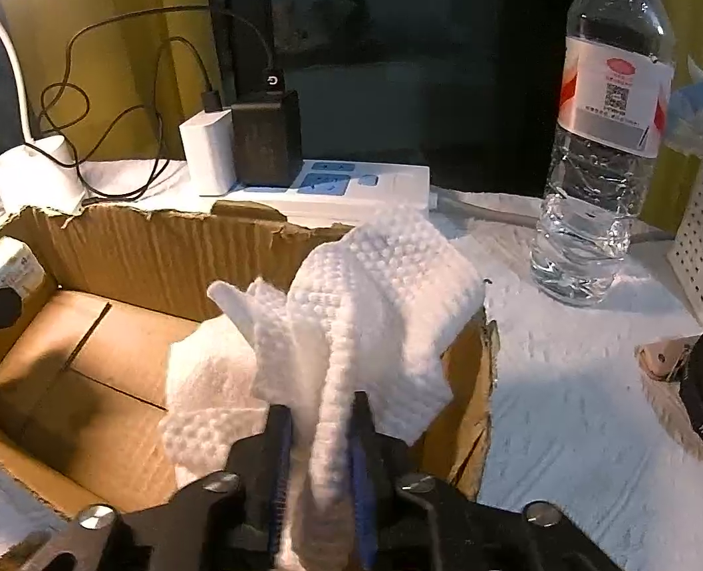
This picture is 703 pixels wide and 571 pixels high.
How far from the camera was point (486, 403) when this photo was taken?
0.335 ft

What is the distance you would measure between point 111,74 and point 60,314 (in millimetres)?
358

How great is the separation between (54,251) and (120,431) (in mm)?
133

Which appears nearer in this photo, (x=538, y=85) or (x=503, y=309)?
(x=503, y=309)

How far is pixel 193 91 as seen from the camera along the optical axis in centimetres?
45.9

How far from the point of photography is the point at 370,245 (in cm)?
15.1

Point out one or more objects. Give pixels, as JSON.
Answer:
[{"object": "water bottle", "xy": [606, 127]}]

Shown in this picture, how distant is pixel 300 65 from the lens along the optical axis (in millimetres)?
624

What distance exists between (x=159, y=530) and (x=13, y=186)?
0.386 m

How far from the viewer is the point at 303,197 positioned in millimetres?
281

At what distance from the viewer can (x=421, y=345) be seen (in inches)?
4.97

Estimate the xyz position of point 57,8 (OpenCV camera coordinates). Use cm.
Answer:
(-34.0, -33.9, 30.7)

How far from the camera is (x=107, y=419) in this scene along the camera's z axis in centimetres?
16.6

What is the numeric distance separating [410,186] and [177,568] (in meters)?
0.281

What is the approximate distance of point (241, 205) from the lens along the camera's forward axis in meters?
0.173

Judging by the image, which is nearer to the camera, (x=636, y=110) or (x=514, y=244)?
(x=636, y=110)

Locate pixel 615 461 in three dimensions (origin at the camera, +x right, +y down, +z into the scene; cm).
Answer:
(12.6, 8.1, 15.0)

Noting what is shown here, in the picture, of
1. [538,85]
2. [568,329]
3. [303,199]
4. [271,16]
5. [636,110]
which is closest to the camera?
[636,110]
